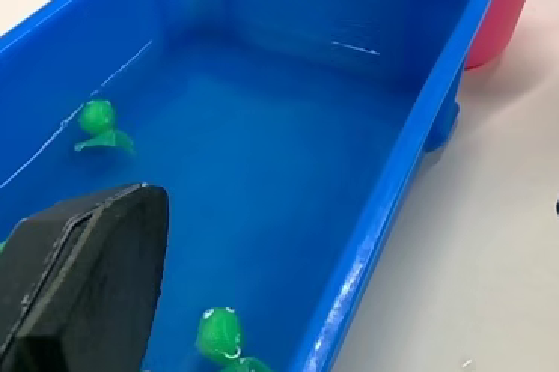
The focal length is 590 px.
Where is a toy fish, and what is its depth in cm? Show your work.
Position in the image: (98, 118)
Endpoints: (104, 145), (106, 101)
Size in the image = sqrt((106 - 104)^2 + (145 - 101)^2) = 44 px
True size: about 2.4 cm
Distance from the camera = focal length * true size / size in the image = 590 * 2.4 / 44 = 32.2 cm
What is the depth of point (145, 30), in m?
0.34
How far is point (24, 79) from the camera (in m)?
0.27
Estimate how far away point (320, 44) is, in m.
0.36
